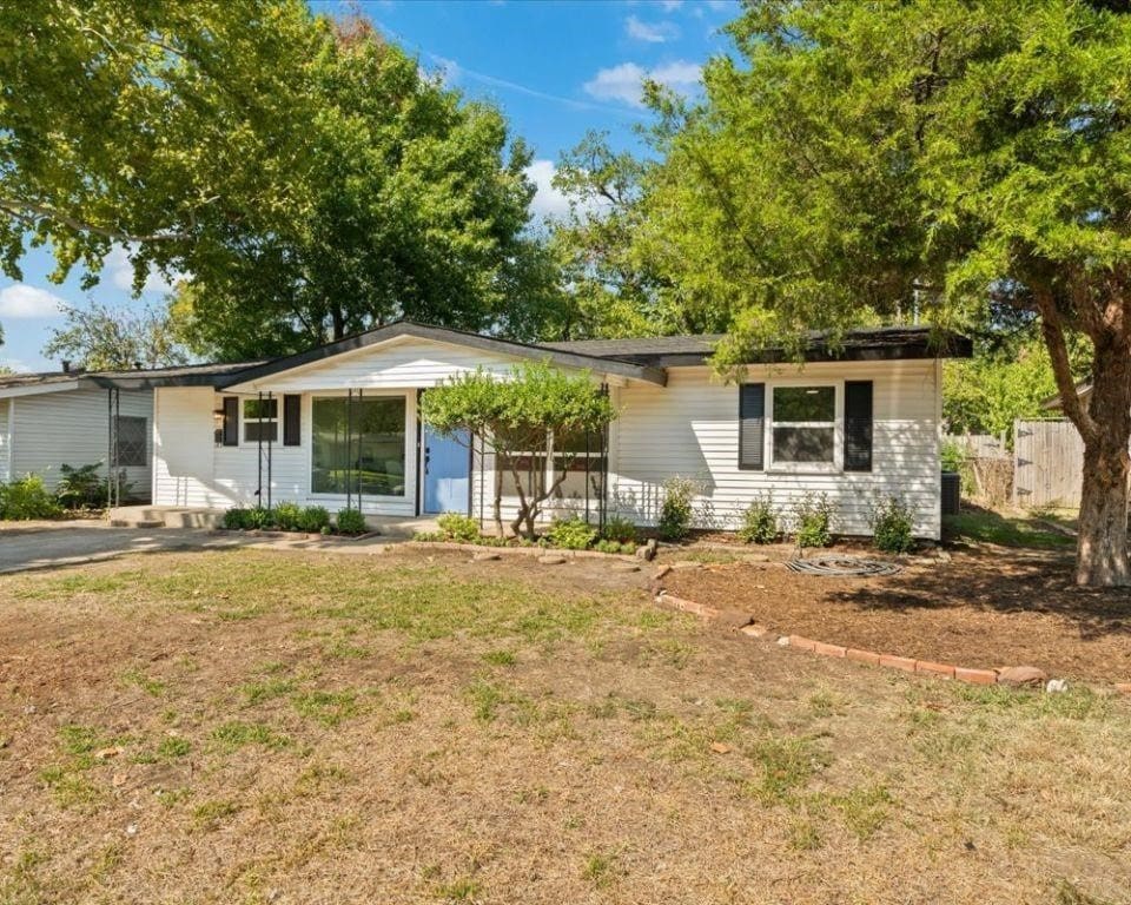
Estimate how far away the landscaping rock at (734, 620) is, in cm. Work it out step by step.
Edge pixels: (715, 616), (751, 623)
Physical span ≈ 30.2 cm
Span in the image = √((751 − 715)² + (623 − 616)²) = 37 px
Focal length ≈ 740 px
Depth = focal length × physical span / span in the image = 740 × 30.2 / 37 = 604.0 cm
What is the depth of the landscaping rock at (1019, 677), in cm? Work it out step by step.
Edge pixels: (996, 676), (1047, 676)
Physical span ≈ 31.9 cm
Span in the image = 1047 − 996 = 51 px
Depth = focal length × physical span / span in the image = 740 × 31.9 / 51 = 462.9 cm
